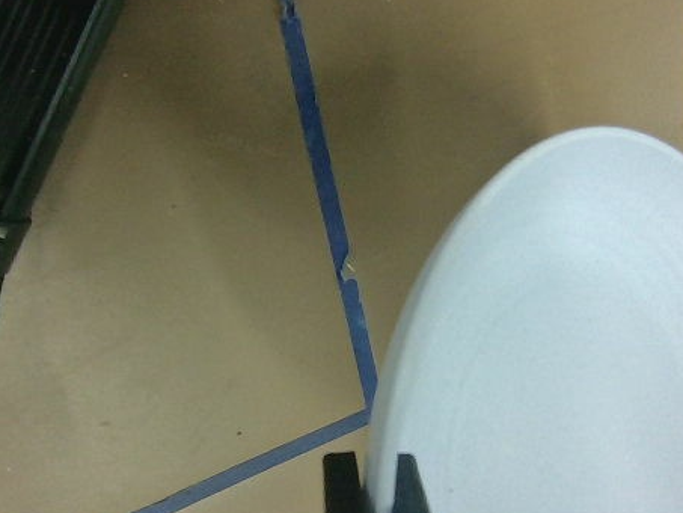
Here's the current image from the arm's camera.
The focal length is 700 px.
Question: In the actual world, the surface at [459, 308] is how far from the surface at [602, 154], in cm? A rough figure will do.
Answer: I'd say 6 cm.

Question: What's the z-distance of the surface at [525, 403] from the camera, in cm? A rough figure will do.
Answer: Roughly 22 cm.

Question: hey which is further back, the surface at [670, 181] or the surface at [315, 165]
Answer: the surface at [315, 165]

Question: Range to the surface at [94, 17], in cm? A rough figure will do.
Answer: Depth: 24 cm.

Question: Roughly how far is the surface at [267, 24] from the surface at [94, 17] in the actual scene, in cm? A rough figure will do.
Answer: It's about 9 cm.

